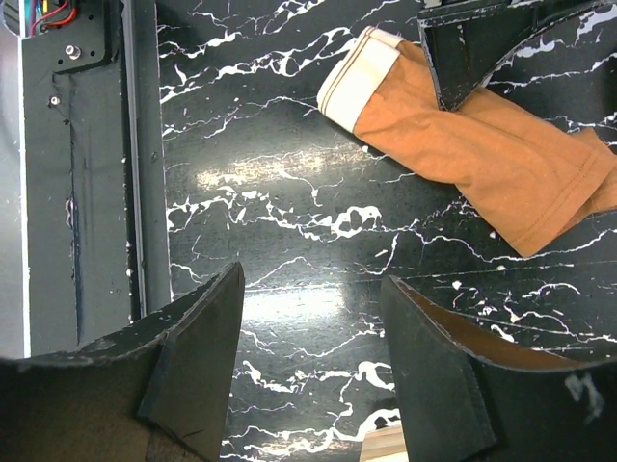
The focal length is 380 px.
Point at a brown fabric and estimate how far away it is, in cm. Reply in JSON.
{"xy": [530, 177], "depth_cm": 26.8}
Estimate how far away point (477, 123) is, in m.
0.278
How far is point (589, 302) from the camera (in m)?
0.281
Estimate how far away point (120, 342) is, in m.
0.084
